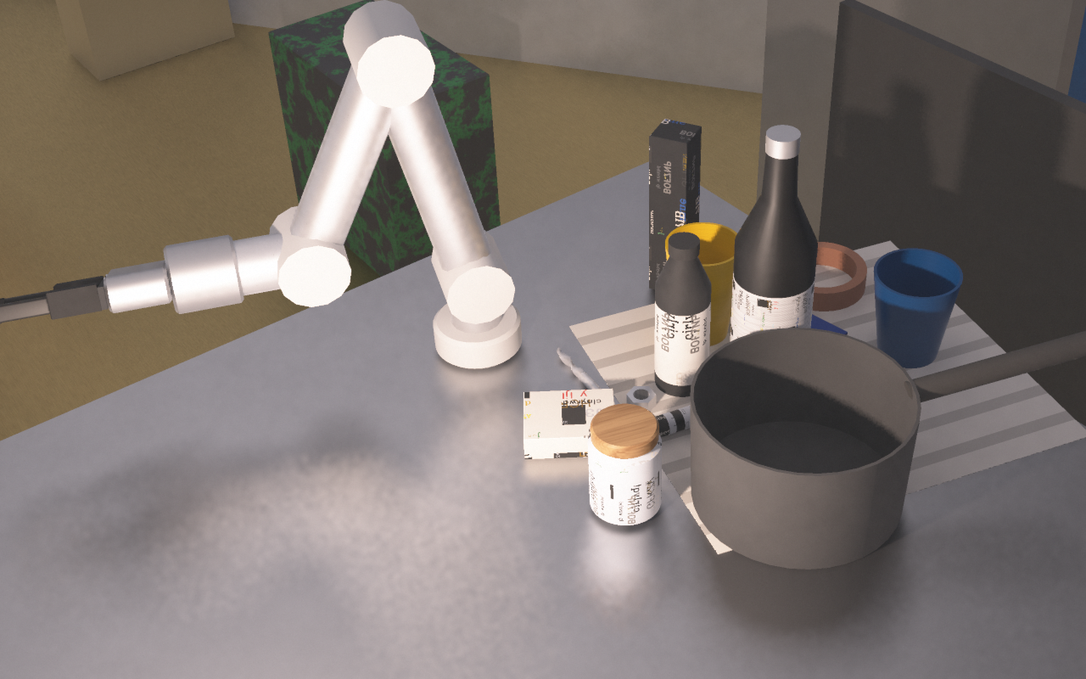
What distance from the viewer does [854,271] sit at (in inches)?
62.11

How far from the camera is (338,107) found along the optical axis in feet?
4.325

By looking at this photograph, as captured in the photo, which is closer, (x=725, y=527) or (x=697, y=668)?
(x=697, y=668)

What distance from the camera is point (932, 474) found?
1.342 meters

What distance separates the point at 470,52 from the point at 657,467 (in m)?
2.981

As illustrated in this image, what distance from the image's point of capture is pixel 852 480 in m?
1.192

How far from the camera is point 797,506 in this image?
1208mm

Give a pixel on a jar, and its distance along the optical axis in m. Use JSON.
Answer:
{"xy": [624, 464], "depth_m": 1.256}

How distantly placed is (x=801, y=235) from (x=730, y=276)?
0.542 feet

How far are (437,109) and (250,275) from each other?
0.241m

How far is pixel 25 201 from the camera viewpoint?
357.7 centimetres

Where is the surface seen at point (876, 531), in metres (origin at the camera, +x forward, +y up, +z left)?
(1.254, -0.168, -0.291)

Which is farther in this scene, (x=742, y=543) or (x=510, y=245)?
(x=510, y=245)

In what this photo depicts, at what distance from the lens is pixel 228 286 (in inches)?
53.83

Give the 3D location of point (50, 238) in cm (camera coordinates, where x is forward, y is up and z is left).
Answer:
(344.2, 24.3, 118.0)

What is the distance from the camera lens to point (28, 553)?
1.315 meters

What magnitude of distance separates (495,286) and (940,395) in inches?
17.60

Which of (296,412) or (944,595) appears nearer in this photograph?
(944,595)
